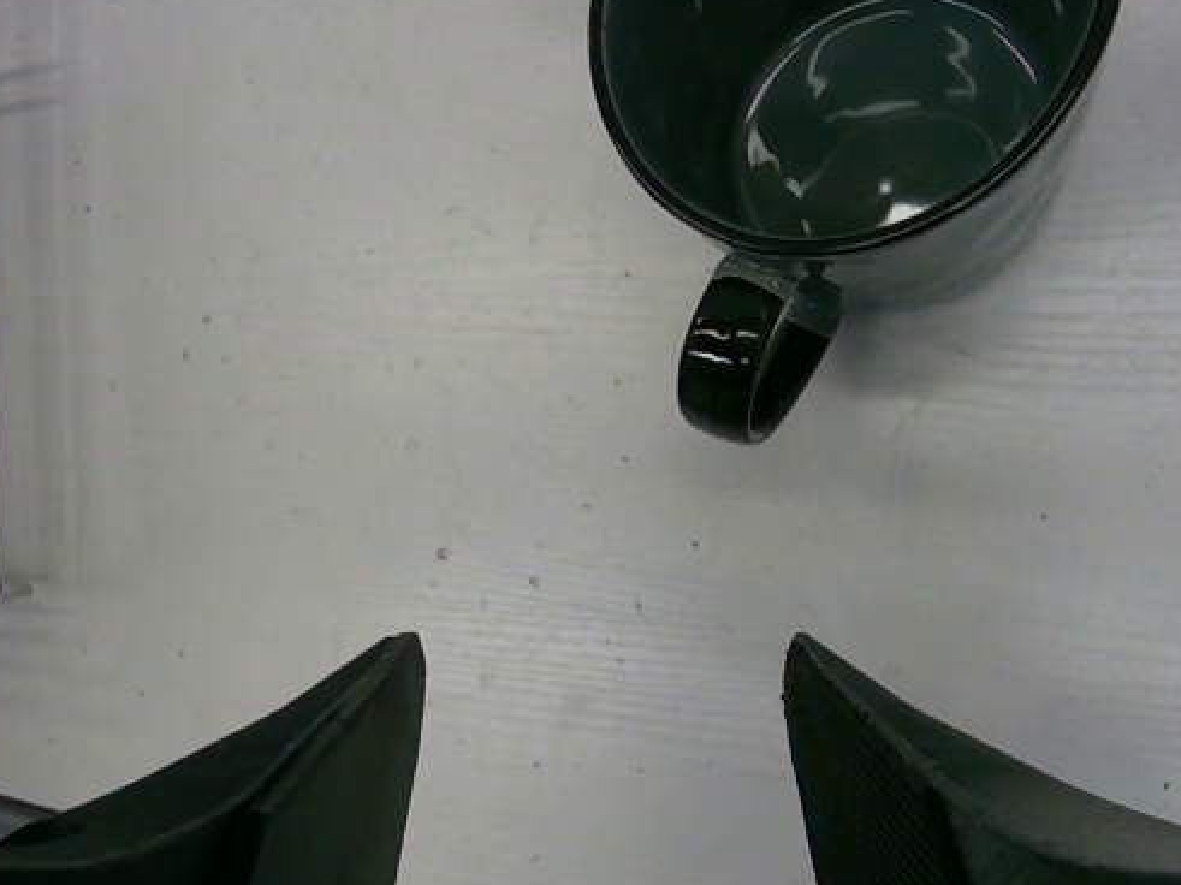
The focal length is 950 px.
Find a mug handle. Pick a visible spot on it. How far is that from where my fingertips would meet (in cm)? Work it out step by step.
Where the fingertips would meet: at (597, 636), depth ≈ 14.9 cm
Mug handle: at (761, 333), depth ≈ 17.3 cm
Forward = object depth - fingertip depth = 17.3 - 14.9 = 2.4 cm
Right of the fingertips ≈ 3.0 cm
Down from the fingertips ≈ -5.3 cm
Total distance = √(forward² + right² + down²) = √(2.4² + 3.0² + (-5.3)²) = 6.5 cm
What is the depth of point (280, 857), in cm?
8.5
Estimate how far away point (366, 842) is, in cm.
11.4
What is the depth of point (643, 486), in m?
0.265
